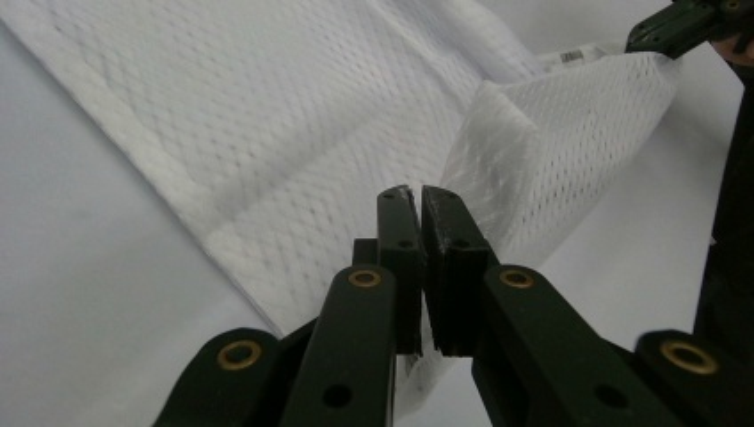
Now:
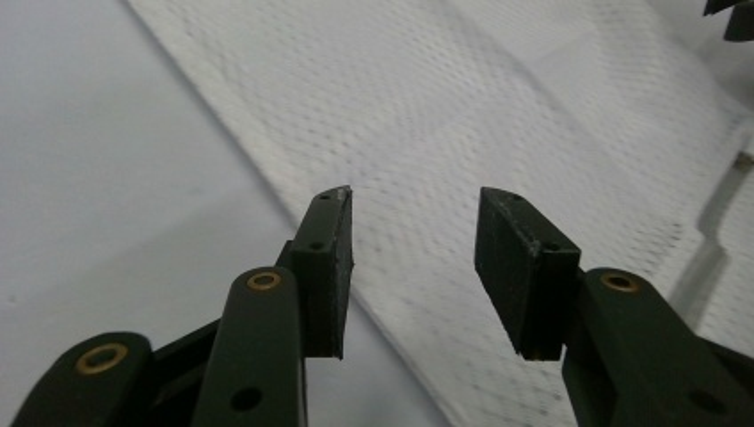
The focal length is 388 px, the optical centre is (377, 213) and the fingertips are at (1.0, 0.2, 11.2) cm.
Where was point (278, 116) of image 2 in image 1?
[174, 125]
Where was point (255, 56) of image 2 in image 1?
[144, 55]
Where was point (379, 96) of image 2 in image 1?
[287, 100]
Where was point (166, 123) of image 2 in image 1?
[36, 138]
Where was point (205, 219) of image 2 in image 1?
[94, 247]
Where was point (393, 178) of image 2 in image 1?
[304, 189]
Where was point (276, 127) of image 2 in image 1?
[172, 138]
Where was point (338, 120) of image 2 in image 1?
[243, 127]
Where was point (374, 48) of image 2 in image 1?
[281, 47]
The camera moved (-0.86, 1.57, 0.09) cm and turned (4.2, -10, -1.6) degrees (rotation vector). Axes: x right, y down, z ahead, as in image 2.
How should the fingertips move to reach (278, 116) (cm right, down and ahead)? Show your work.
In image 1: (174, 125)
Lens distortion: small
With the camera's turn undone = (174, 125) rotated by (-4.2, 10, 1.6) degrees = (258, 155)
Shift in y = 155 - 116 = 39 px
Pixels from centre = 155 - 213 = -58 px
Depth = (focal length * move down - pixels from centre * move ahead) / shift = (388 * 1.57 - (-58) * 0.09) / 39 = (609.16 - (-5.22)) / 39 = 614.38 / 39 = 15.8 cm
Right of the camera = (x - centre x) * depth / focal length = (278 - 377) * 15.8 / 388 = -4.0 cm
Down from the camera = (y - centre y) * depth / focal length = (116 - 213) * 15.8 / 388 = -4.0 cm
Offset = (right, down, depth) - fingertips = (-4.0, -4.0, 15.8) - (1.0, 0.2, 11.2) = (-5.0, -4.2, 4.6) cm
Between the fingers? no
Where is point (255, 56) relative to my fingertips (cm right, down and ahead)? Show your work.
In image 1: (144, 55)
Lens distortion: small
With the camera's turn undone = (144, 55) rotated by (-4.2, 10, 1.6) degrees = (236, 94)
Shift in y = 94 - 56 = 38 px
Pixels from centre = 94 - 213 = -119 px
Depth = (focal length * move down - pixels from centre * move ahead) / shift = (388 * 1.57 - (-119) * 0.09) / 38 = (609.16 - (-10.71)) / 38 = 619.87 / 38 = 16.3 cm
Right of the camera = (x - centre x) * depth / focal length = (255 - 377) * 16.3 / 388 = -5.1 cm
Down from the camera = (y - centre y) * depth / focal length = (56 - 213) * 16.3 / 388 = -6.6 cm
Offset = (right, down, depth) - fingertips = (-5.1, -6.6, 16.3) - (1.0, 0.2, 11.2) = (-6.1, -6.8, 5.1) cm
Between the fingers? no
